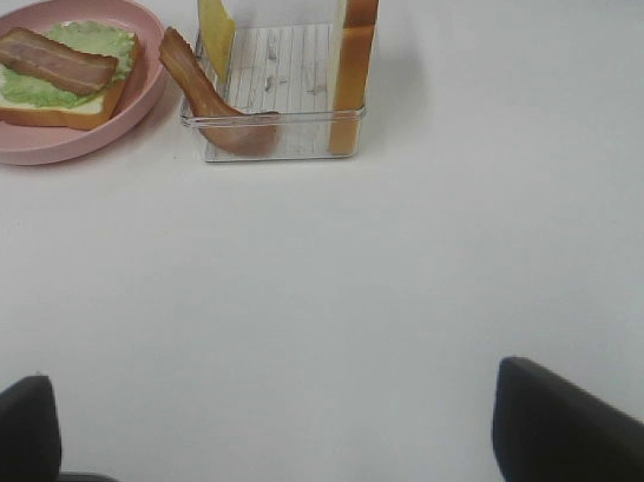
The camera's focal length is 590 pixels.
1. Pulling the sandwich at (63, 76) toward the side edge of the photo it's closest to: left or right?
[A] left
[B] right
A
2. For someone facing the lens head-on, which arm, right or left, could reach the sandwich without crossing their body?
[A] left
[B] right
B
